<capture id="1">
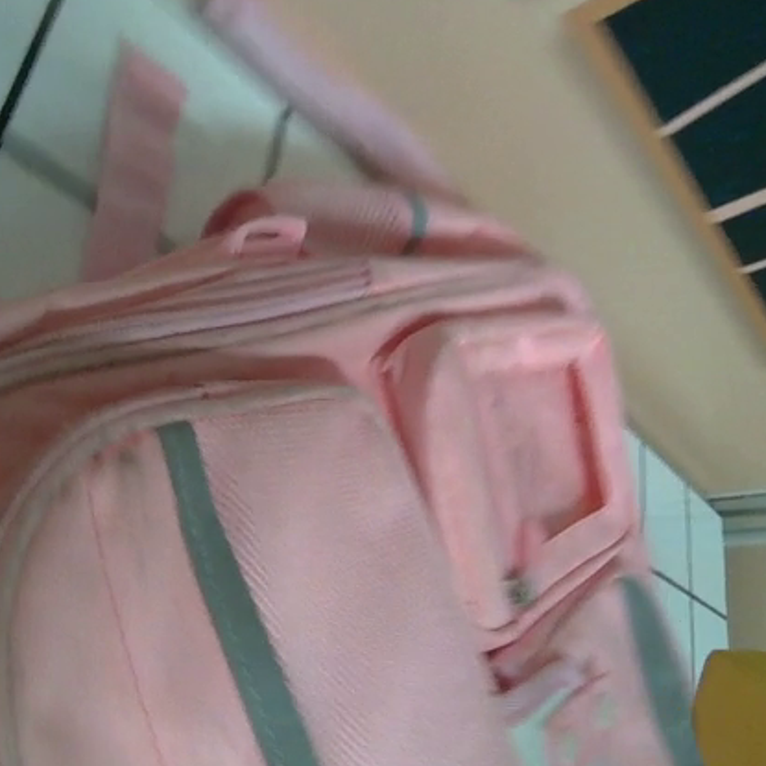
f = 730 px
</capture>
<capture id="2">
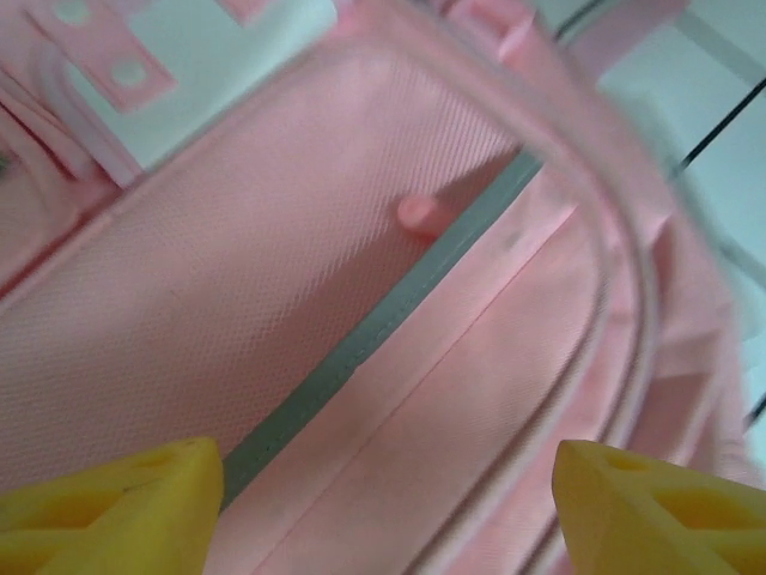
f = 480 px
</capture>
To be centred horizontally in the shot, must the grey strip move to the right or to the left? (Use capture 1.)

right

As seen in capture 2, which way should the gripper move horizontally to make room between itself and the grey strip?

right

